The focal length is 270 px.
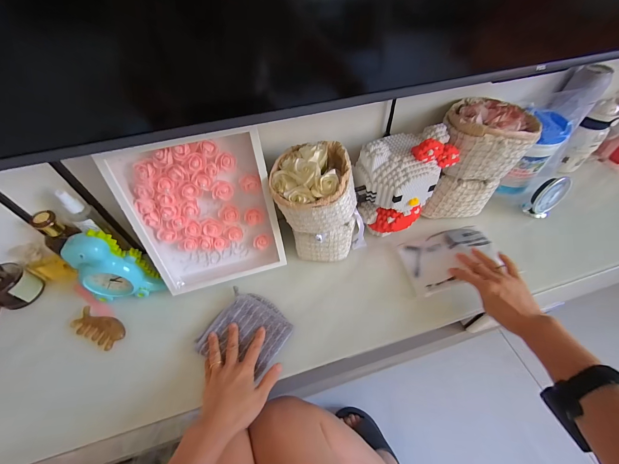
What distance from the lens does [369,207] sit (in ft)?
1.752

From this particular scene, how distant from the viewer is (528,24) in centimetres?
143.2

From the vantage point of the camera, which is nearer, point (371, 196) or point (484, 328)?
point (371, 196)

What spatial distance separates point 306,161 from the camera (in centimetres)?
42.2

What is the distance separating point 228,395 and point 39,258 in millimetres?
439

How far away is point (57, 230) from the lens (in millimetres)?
456

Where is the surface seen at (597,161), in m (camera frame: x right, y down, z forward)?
(0.773, -0.189, 0.729)

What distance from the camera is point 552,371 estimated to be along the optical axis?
341 millimetres

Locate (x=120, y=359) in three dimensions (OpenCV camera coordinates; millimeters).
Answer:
(-312, 210, 448)

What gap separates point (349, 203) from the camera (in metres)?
0.432

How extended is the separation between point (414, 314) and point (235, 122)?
1.379 ft

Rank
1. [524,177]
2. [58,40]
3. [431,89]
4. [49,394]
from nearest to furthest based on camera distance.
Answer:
1. [431,89]
2. [49,394]
3. [524,177]
4. [58,40]

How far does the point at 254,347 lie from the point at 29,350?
0.387 m

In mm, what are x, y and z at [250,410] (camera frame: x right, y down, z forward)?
(-76, 230, 349)

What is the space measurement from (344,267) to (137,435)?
0.666 m

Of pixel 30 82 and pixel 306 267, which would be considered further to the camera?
pixel 30 82

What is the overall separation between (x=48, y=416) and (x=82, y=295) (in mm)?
187

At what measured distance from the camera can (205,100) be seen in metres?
0.732

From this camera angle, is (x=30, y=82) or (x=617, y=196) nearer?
(x=30, y=82)

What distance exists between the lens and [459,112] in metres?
0.471

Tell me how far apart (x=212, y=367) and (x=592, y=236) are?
994 mm

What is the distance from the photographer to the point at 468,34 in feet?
5.604

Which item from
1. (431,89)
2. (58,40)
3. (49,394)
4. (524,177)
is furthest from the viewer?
(58,40)
